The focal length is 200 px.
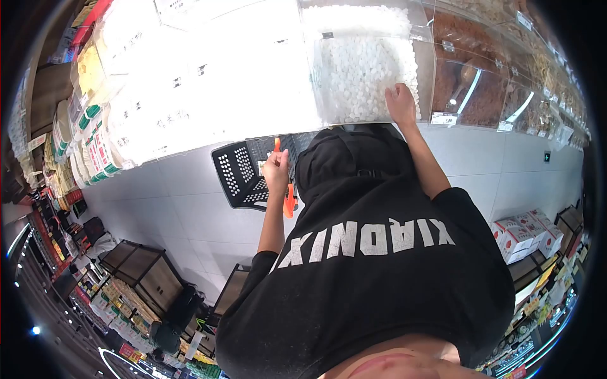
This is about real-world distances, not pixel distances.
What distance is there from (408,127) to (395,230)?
327 millimetres

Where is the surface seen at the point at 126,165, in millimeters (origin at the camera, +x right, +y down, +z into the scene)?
(-904, -123, 703)

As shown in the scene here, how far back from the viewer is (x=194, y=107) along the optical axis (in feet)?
1.610

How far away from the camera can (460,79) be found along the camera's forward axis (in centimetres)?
37.5

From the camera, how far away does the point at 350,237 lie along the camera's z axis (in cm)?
23.5

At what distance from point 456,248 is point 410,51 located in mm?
570

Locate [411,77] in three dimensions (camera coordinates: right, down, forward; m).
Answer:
(0.352, -0.354, 0.464)

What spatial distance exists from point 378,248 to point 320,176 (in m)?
0.233

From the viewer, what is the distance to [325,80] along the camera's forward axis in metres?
0.485

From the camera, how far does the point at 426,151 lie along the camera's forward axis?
1.317 feet

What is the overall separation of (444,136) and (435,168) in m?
1.284

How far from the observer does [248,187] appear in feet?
4.225

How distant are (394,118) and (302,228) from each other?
1.289 ft

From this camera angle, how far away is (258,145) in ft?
4.676

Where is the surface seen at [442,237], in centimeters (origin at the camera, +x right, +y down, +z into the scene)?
(19.3, 6.5, 20.7)

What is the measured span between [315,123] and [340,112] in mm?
86

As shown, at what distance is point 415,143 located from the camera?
41.7cm

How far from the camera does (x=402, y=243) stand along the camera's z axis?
0.216 m

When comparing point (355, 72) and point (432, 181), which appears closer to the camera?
point (432, 181)
